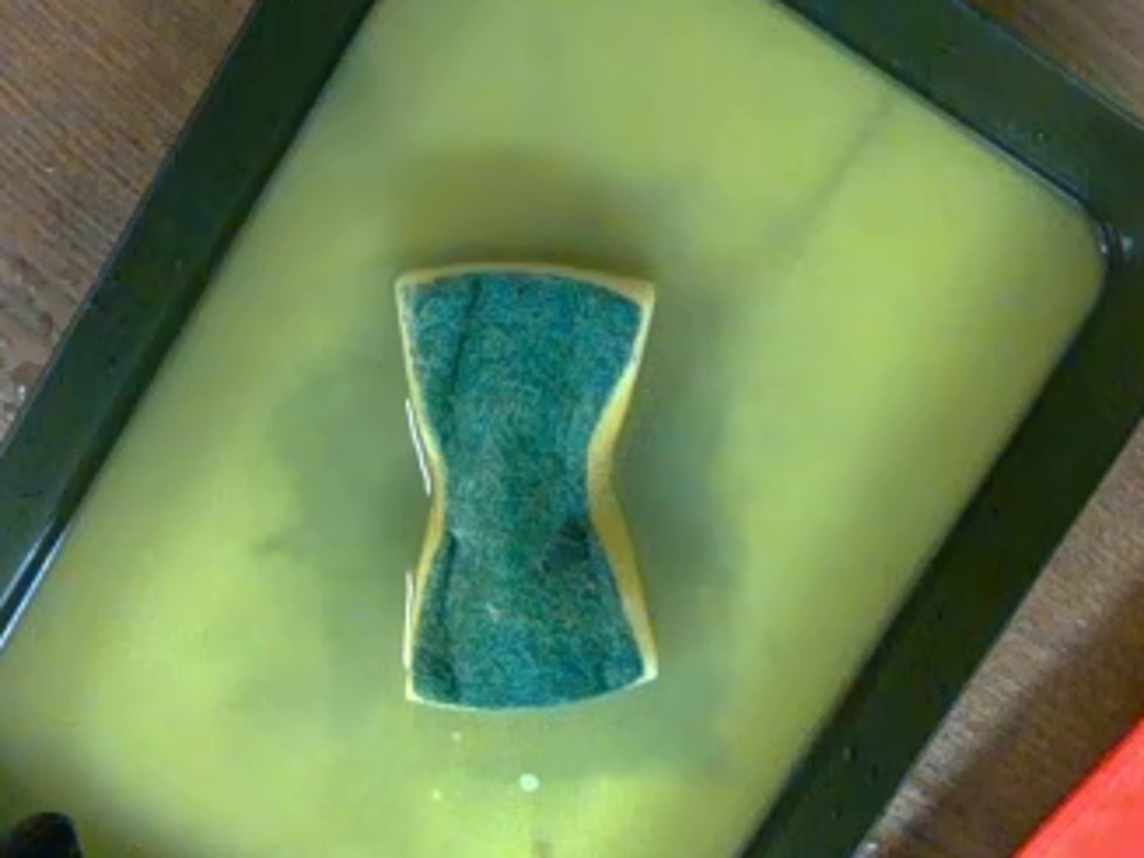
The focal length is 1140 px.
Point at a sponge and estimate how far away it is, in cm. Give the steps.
Location: (523, 330)
Opposite edges: (524, 267), (524, 705)
Apparent size = 705 - 267 = 438 px
Physical size: about 9.0 cm
Distance = focal length * physical size / apparent size = 1140 * 9.0 / 438 = 23.4 cm
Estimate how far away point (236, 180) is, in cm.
23.6
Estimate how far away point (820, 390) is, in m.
0.263
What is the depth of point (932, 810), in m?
0.278
